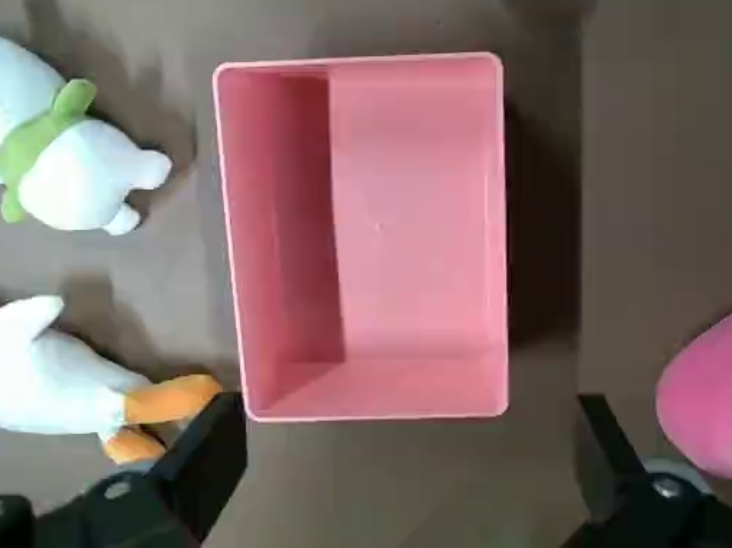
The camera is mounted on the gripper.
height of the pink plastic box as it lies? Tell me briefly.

It stands 9.2 centimeters high.

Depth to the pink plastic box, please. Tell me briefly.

57.8 centimeters from the camera.

